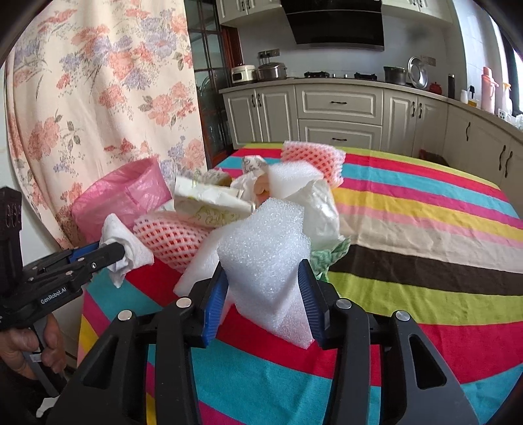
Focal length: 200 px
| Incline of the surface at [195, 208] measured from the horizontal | 84° |
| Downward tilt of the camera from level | 36° |
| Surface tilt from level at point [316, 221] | 42° |
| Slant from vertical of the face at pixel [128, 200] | 1° |
